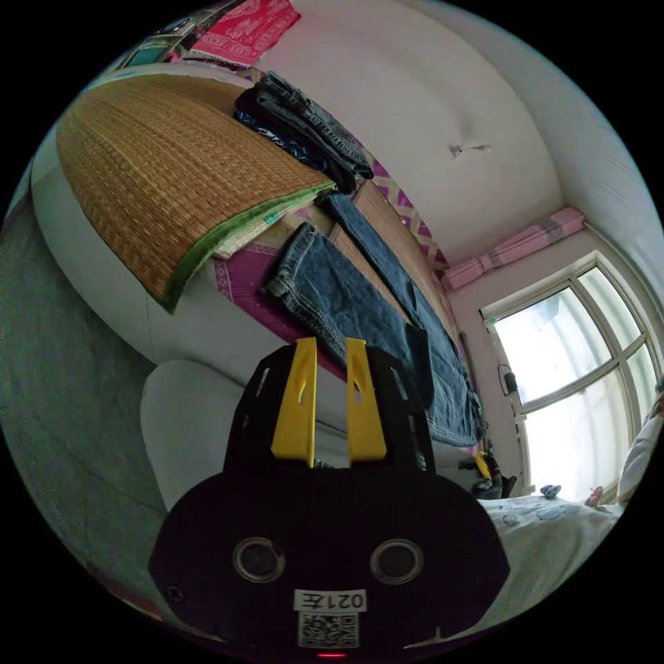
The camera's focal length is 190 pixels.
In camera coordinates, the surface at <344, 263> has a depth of 28.3 cm.
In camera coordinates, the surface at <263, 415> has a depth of 7.2 cm.
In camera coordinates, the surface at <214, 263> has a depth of 14.9 cm.
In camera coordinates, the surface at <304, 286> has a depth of 20.2 cm.
